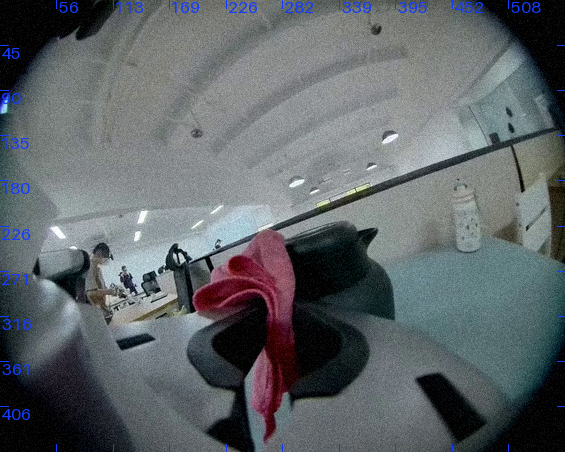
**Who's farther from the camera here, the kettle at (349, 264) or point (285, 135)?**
point (285, 135)

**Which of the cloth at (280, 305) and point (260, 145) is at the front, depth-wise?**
the cloth at (280, 305)

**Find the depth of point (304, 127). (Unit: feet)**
11ft

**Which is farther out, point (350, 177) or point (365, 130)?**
point (350, 177)

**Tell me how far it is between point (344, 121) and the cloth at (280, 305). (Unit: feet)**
16ft

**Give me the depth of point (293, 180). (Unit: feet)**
13ft

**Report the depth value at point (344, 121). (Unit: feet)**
10ft

